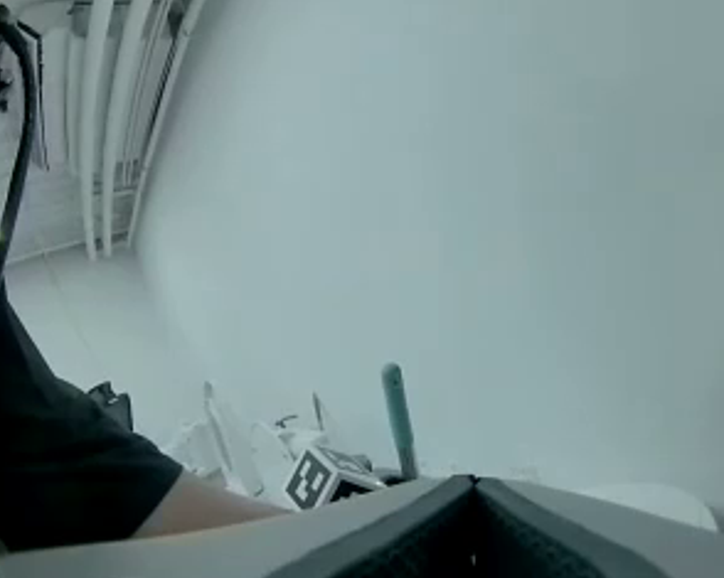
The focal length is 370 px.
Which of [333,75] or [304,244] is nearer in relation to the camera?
[333,75]

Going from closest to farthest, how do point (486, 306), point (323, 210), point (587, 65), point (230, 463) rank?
point (587, 65), point (486, 306), point (323, 210), point (230, 463)

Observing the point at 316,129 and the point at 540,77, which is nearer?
the point at 540,77

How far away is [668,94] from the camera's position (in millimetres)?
424

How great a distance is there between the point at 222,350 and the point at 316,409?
100.3cm

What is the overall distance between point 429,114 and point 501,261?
37.5cm

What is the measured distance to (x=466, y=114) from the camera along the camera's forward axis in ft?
2.39

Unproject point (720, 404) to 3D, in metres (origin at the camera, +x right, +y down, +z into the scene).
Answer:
(0.640, 0.221, 0.456)

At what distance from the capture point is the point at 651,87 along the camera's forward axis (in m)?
0.44

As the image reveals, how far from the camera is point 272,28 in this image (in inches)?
46.26

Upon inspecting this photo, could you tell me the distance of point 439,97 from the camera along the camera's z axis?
0.77 metres

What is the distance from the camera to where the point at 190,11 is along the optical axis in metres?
1.40

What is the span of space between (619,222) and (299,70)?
40.81 inches

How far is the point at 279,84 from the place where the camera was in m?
1.21

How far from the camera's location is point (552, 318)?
2.290ft

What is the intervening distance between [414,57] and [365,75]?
16.8 centimetres

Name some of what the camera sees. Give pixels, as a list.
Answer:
- teal handle (395, 411)

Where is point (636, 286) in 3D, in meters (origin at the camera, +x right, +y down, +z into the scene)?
(0.487, -0.007, 0.547)
